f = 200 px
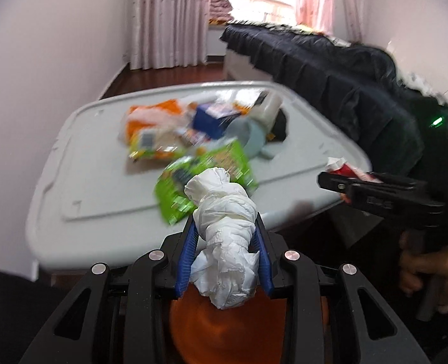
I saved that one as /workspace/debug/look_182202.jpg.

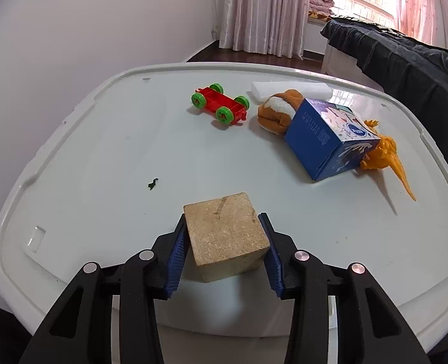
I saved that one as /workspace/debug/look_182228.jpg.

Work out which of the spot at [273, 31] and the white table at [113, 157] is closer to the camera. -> white table at [113, 157]
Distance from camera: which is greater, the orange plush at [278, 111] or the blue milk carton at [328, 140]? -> orange plush
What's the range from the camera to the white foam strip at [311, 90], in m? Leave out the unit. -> 0.228
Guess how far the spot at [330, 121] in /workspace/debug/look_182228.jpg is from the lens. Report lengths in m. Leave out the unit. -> 0.126
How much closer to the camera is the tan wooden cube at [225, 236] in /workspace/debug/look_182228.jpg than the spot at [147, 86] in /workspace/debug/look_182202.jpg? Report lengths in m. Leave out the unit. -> 1.330
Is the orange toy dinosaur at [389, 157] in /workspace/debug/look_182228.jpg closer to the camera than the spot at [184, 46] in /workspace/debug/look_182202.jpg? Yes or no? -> Yes
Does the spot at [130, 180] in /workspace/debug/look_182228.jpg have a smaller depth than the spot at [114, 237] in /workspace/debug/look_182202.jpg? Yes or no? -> Yes
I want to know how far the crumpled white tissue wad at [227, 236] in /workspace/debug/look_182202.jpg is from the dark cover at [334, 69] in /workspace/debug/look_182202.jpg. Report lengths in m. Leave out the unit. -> 0.567
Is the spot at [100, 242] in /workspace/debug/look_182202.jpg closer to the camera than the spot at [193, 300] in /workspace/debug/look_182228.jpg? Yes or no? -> No
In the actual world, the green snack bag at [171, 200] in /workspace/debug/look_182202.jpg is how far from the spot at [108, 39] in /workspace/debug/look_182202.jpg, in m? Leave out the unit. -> 1.577
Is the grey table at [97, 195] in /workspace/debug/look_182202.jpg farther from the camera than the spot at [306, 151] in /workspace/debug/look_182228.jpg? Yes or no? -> Yes
